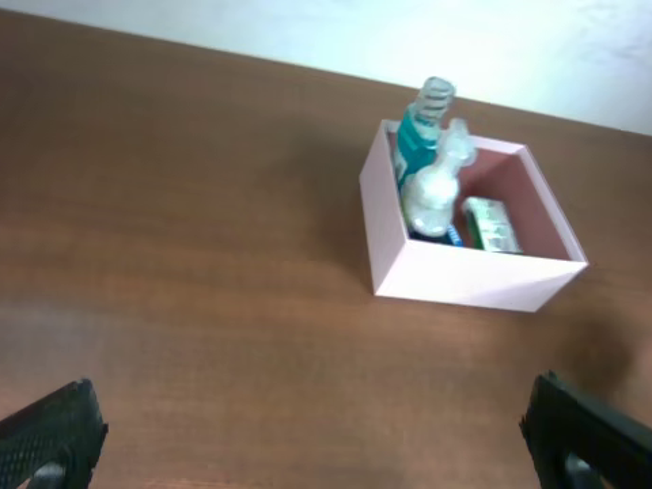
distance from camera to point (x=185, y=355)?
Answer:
376mm
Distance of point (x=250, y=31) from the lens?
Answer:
710mm
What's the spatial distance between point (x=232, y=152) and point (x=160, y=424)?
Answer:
337mm
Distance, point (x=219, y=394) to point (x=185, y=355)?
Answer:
46mm
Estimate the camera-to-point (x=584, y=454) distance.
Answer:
76mm
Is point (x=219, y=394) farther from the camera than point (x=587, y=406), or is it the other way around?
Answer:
point (x=219, y=394)
